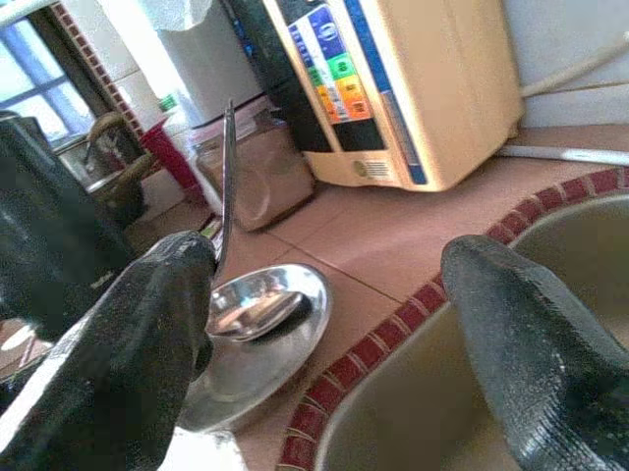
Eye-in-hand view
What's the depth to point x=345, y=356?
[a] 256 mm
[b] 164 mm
a
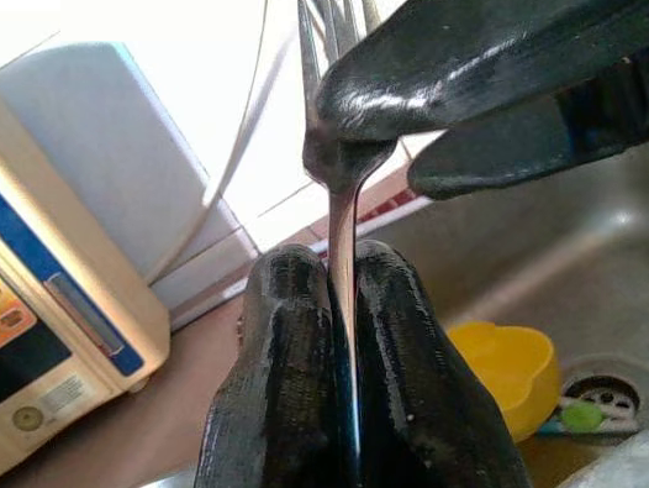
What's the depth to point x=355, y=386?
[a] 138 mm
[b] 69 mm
b
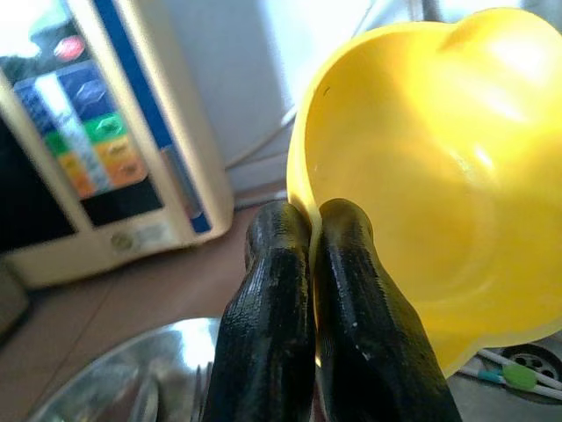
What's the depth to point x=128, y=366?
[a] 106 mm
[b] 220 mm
b
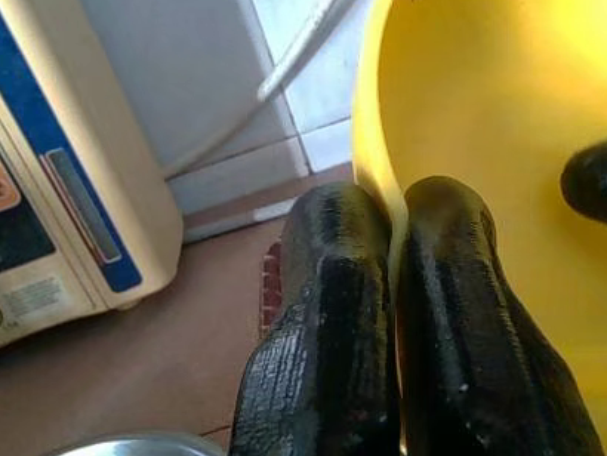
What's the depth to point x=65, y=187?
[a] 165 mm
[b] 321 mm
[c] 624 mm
b
